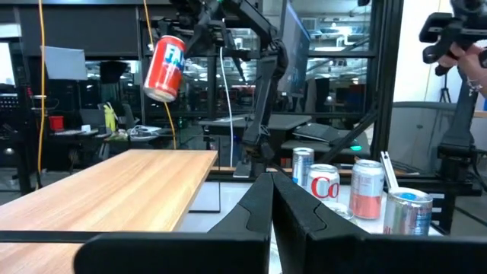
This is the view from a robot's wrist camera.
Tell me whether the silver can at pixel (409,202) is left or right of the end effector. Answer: right
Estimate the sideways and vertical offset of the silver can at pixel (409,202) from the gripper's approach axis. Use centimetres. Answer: right: 20.4cm, down: 13.2cm
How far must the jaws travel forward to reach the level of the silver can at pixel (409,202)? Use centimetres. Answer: 17.7cm
